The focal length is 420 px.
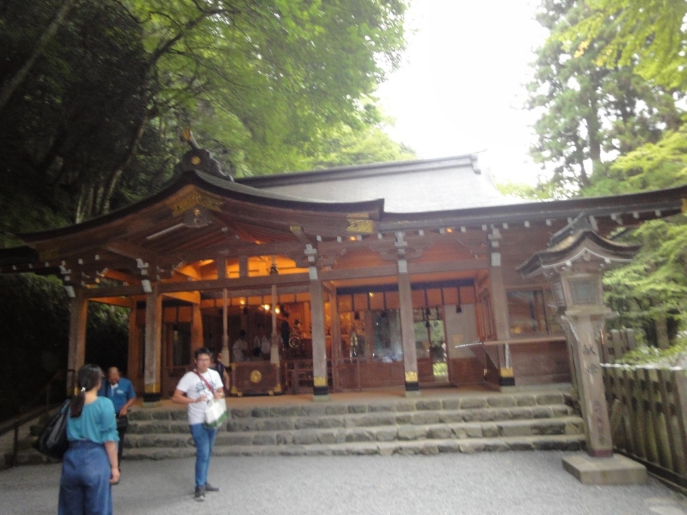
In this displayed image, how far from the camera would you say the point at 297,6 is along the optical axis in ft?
32.2

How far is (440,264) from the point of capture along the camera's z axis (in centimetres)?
903

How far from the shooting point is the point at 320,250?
9.25m

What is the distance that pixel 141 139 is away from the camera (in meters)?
14.5

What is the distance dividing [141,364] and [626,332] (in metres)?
11.7

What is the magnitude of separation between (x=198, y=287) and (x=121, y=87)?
6.53m

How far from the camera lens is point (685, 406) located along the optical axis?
4.38 m

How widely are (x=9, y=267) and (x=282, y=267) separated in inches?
245

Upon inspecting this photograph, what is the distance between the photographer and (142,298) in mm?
11992

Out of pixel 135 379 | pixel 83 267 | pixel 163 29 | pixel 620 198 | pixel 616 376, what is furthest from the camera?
pixel 163 29

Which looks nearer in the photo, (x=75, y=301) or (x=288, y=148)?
(x=75, y=301)

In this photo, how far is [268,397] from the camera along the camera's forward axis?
10.3 m

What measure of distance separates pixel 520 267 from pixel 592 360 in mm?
1684

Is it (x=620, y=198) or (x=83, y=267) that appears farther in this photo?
(x=83, y=267)

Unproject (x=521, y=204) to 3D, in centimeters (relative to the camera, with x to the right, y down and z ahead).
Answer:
(349, -105, 833)

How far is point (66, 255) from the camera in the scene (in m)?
9.05

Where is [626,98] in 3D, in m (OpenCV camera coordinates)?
(10.15, -5.68, 15.20)

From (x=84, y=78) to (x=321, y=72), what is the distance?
630 cm

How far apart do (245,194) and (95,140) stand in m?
7.27

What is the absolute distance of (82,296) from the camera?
10.2 metres

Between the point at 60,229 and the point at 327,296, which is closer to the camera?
the point at 60,229

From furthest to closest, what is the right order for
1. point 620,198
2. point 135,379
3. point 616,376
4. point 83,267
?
point 135,379
point 83,267
point 620,198
point 616,376

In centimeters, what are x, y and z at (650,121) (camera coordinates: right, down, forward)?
(1065, -474, 1473)
